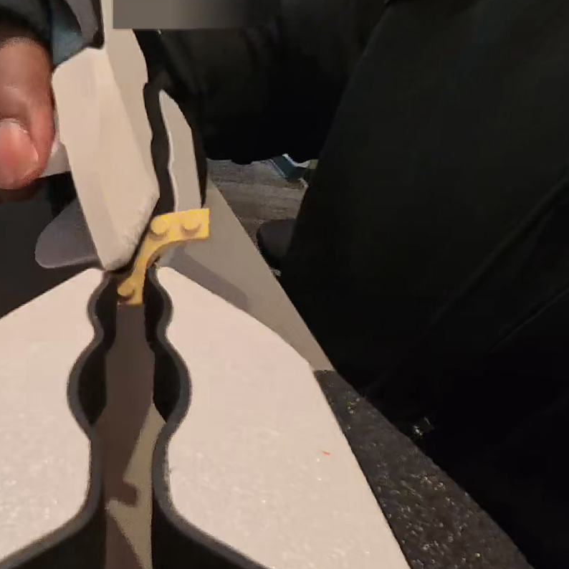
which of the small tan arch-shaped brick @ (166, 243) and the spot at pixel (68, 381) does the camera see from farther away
small tan arch-shaped brick @ (166, 243)
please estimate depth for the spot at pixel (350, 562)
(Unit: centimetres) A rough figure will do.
7
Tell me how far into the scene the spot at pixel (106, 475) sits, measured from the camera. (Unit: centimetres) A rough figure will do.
19
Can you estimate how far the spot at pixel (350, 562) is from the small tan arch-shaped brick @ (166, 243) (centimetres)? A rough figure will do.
9
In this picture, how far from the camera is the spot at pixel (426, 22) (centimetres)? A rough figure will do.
32
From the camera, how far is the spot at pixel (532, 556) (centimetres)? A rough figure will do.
26
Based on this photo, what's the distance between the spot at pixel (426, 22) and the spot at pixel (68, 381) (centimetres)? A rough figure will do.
29
